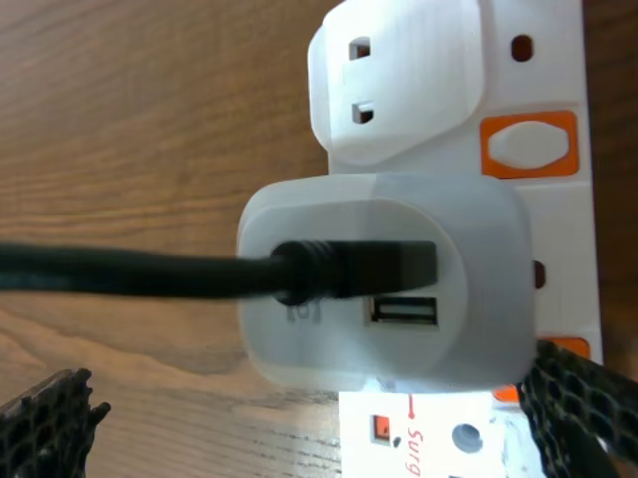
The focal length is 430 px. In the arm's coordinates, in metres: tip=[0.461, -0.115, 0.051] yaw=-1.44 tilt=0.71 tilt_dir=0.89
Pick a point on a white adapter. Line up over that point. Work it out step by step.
White adapter: pixel (440, 337)
Where the gripper would land: (293, 391)
Offset right in the image ≈ 0.032 m
Offset up in the image ≈ 0.015 m
Image right, in the arm's axes = (cos(yaw), sin(yaw)) = (cos(-1.44), sin(-1.44)) = (0.130, -0.991)
Image up, in the arm's axes = (-sin(yaw), cos(yaw)) = (0.991, 0.130)
Move = offset right · image right + offset up · image up = 0.032 · (0.130, -0.991) + 0.015 · (0.991, 0.130) = (0.019, -0.030) m
Target = tip + move = (0.461, -0.115) + (0.019, -0.030) = (0.480, -0.145) m
Length of the move = √(0.019² + (-0.030)²) = 0.036 m
Lined up before the move (within 0.02 m)? 0.036 ≥ 0.02, so no
